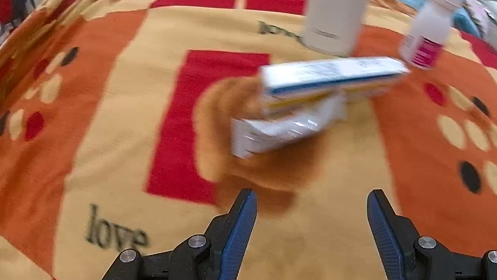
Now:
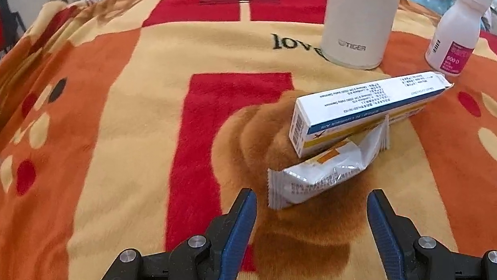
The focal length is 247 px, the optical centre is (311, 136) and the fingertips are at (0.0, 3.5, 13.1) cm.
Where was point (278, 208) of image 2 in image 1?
[240, 155]
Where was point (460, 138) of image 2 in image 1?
[418, 121]
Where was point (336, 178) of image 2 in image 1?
[291, 134]
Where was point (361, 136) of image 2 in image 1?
[316, 104]
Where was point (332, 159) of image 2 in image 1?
[288, 118]
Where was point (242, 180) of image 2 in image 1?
[216, 133]
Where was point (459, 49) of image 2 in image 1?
[429, 44]
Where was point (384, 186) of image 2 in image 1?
[337, 151]
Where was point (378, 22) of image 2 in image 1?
[349, 15]
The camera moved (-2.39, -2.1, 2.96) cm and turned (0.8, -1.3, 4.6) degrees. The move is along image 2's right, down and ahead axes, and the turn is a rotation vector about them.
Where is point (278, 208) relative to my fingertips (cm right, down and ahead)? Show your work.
Match in image 1: (240, 155)
Lens distortion: small
With the camera's turn undone = (240, 155) rotated by (-0.8, 1.3, -4.6) degrees = (248, 164)
Shift in y = 164 − 208 = -44 px
Pixels from centre = 164 − 136 = 28 px
Depth = (focal length × move down − pixels from centre × move ahead) ÷ shift = (247 × (-2.1) − 28 × 2.96) ÷ (-44) = (-518.7 − 82.88) ÷ (-44) = -601.58 ÷ (-44) = 13.7 cm
Right of the camera ≈ -1.9 cm
Down from the camera ≈ 4.2 cm
Offset = (right, down, depth) − fingertips = (-1.9, 4.2, 13.7) − (0.0, 3.5, 13.1) = (-1.9, 0.7, 0.6) cm
Would the fingertips close on that exact spot? yes
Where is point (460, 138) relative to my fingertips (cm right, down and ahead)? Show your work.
Match in image 1: (418, 121)
Lens distortion: too large to triangulate
Depth by eye ≈ 18.7 cm
Right of the camera ≈ 12.9 cm
Down from the camera ≈ 0.2 cm
Offset = (right, down, depth) − fingertips = (12.9, 0.2, 18.7) − (0.0, 3.5, 13.1) = (12.9, -3.3, 5.6) cm
Would the fingertips close on that exact spot? no
